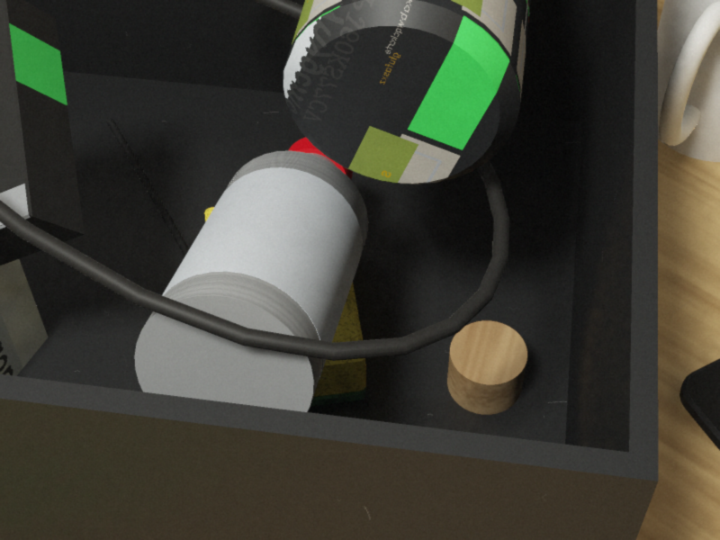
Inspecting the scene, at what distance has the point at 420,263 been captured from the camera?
1.815 ft

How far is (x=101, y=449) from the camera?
32.8 cm

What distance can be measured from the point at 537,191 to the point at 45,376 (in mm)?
242

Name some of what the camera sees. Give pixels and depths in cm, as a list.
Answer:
- mug (706, 84): 56.0 cm

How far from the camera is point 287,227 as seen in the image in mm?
418

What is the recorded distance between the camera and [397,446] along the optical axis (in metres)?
0.304

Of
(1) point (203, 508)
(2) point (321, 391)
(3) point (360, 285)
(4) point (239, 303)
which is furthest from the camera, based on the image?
(3) point (360, 285)

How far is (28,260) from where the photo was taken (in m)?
0.556

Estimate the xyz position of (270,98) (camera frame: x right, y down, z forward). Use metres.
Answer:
(-0.046, -0.088, 0.620)

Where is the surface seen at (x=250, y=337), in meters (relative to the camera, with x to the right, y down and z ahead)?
(-0.033, 0.021, 0.371)

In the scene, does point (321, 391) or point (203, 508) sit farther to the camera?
point (321, 391)

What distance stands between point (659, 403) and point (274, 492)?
0.231m

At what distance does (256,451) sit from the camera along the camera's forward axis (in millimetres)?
316

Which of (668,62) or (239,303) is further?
(668,62)

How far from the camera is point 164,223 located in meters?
0.569

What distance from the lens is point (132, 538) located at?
1.215 ft

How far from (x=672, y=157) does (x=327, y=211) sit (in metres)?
0.230

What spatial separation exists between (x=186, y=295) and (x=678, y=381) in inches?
9.34
